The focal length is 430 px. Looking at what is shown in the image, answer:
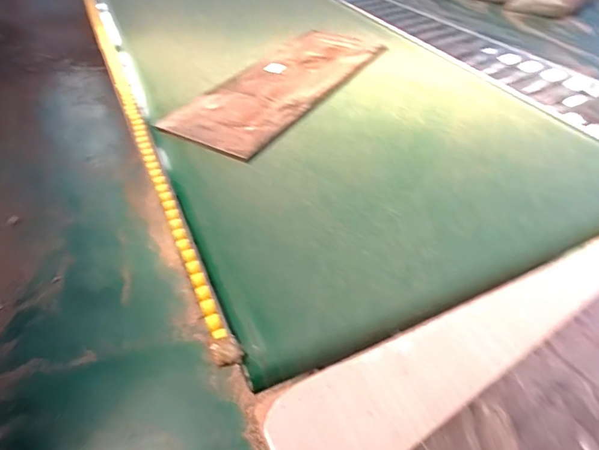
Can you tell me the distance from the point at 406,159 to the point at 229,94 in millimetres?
654

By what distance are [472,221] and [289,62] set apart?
983mm

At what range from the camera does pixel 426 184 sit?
3.601 feet

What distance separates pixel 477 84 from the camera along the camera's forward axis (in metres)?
1.507

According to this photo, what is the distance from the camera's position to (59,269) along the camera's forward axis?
195.3cm

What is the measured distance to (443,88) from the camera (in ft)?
4.928

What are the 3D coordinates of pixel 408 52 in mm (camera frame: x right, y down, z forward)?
(442, -702, 1743)

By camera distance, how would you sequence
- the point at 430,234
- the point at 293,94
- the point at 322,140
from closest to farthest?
the point at 430,234, the point at 322,140, the point at 293,94

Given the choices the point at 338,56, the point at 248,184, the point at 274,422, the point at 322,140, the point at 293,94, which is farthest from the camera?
the point at 338,56

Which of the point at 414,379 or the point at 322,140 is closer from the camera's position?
the point at 414,379

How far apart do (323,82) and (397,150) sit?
460 mm

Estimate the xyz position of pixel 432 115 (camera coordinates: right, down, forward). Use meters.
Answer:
(0.426, -0.350, 1.373)

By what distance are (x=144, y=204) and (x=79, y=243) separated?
1.134ft

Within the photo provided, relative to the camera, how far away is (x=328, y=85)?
4.962 ft

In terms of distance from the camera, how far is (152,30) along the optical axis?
1788 mm

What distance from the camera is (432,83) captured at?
5.018ft

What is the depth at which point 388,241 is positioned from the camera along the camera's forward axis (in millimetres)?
969

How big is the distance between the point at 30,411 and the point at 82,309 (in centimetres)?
44.3

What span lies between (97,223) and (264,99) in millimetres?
1139

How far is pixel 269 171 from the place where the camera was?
1174mm

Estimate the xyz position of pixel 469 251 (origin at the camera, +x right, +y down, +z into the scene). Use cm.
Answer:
(37.3, 5.9, 94.0)

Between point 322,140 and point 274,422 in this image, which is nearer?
point 274,422

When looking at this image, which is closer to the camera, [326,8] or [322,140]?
[322,140]
